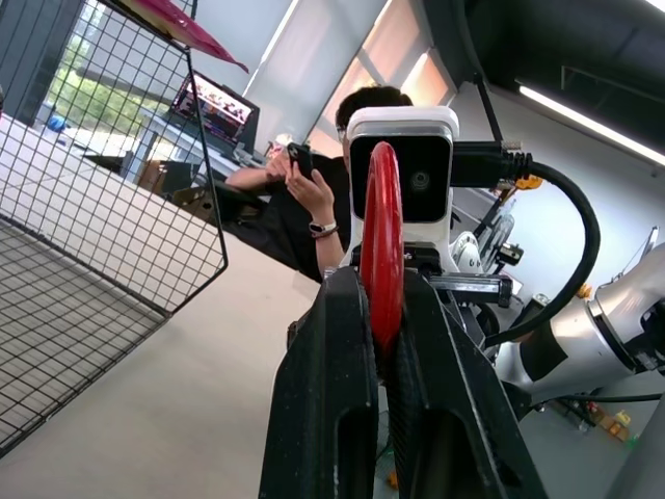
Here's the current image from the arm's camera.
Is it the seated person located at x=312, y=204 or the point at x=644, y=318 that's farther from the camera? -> The seated person located at x=312, y=204
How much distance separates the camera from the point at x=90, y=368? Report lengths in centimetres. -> About 25.9 centimetres
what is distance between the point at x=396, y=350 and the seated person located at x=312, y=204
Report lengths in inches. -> About 35.6 inches
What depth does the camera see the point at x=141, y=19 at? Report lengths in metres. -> About 0.274 metres
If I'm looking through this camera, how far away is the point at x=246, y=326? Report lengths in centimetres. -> About 40.7 centimetres
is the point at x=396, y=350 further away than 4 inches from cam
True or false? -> False
